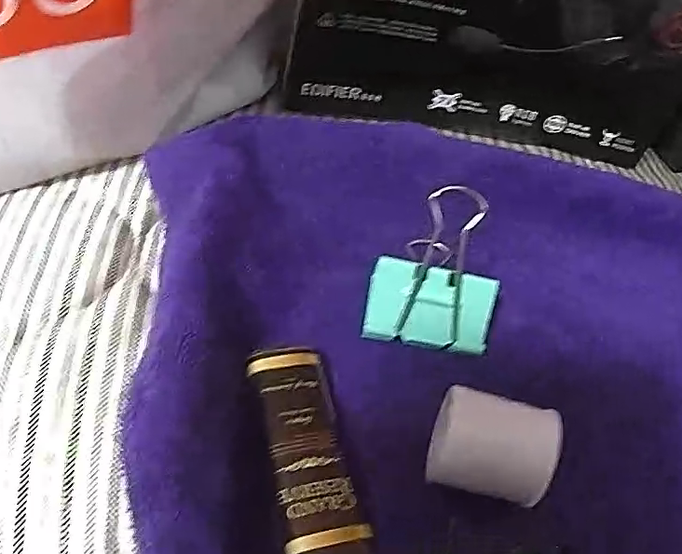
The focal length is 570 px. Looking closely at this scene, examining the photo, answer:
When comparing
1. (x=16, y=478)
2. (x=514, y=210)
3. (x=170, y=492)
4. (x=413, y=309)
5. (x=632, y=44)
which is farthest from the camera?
(x=632, y=44)

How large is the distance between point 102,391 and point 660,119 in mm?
306

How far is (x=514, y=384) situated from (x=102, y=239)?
0.553 feet

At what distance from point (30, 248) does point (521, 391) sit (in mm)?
200

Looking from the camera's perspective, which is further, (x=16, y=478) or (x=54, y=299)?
(x=54, y=299)

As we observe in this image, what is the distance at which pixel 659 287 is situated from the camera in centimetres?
23.2

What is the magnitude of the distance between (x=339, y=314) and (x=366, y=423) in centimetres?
4.2

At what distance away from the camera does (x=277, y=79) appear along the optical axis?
288 mm

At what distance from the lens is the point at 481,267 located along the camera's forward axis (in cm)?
22.2

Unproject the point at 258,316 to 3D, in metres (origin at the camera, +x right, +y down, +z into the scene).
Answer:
(-0.027, 0.012, 0.183)

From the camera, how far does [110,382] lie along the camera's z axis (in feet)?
0.58

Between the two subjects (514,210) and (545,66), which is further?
(545,66)

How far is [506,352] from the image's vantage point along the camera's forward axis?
194mm

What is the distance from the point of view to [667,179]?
0.32 metres

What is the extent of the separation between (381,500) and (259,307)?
0.07 metres

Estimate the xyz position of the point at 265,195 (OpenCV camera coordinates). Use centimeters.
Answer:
(-2.8, -3.0, 20.6)

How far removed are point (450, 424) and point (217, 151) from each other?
0.411 feet

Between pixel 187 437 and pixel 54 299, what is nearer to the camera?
pixel 187 437

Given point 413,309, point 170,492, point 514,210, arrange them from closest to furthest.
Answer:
point 170,492, point 413,309, point 514,210

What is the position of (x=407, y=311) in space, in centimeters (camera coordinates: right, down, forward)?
(2.2, 1.1, 18.8)

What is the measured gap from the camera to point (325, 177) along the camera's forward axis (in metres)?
0.22

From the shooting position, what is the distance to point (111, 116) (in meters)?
0.22

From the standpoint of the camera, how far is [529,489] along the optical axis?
14.0 cm
